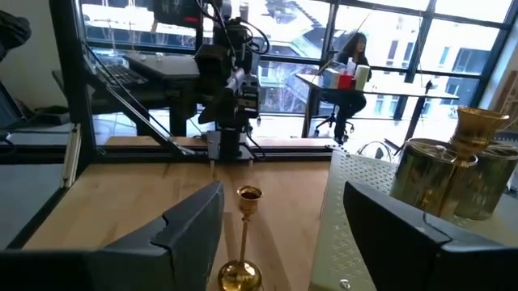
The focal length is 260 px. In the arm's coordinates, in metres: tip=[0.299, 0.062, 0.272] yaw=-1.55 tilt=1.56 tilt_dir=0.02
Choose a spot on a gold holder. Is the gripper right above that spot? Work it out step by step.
Gold holder: pixel (239, 277)
Where the gripper would land: below the image
Error right in the image ≈ -0.029 m
Error up in the image ≈ 0.193 m
Image right, in the arm's axes = (cos(yaw), sin(yaw)) = (cos(-1.55), sin(-1.55)) = (0.021, -1.000)
Image up, in the arm's axes = (-sin(yaw), cos(yaw)) = (1.000, 0.021)
Move = error right × image right + error up × image up = -0.029 × (0.021, -1.000) + 0.193 × (1.000, 0.021) = (0.192, 0.033) m
Goal = tip + move = (0.299, 0.062) + (0.192, 0.033) = (0.491, 0.095) m
Length of the move = √(0.192² + 0.033²) = 0.195 m
Lined up (within 0.02 m)? 0.195 ≥ 0.02, so no
